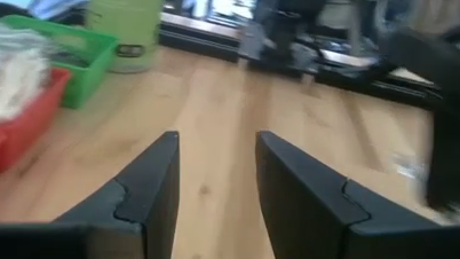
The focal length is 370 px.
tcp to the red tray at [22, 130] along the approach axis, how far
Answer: 7.0in
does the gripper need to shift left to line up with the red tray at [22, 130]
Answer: yes
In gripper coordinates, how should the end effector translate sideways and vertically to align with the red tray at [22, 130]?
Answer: left by 5.9in, down by 3.5in
